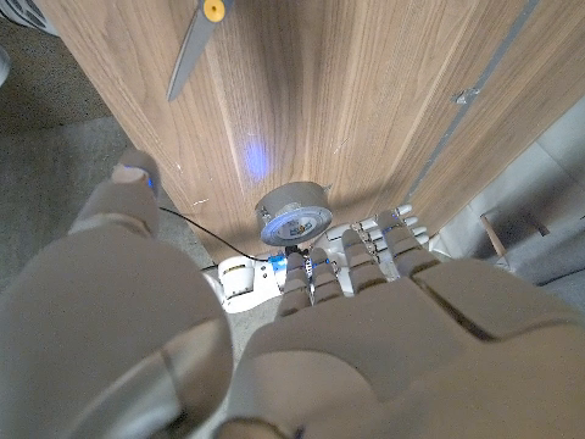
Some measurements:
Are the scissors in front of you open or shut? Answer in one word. Shut
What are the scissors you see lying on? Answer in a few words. On the wooden tabletop
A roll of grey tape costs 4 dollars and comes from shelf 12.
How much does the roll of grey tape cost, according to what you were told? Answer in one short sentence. The roll of grey tape costs 4 dollars.
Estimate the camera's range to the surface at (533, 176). 0.638 m.
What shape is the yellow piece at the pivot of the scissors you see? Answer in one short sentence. The yellow piece is round.
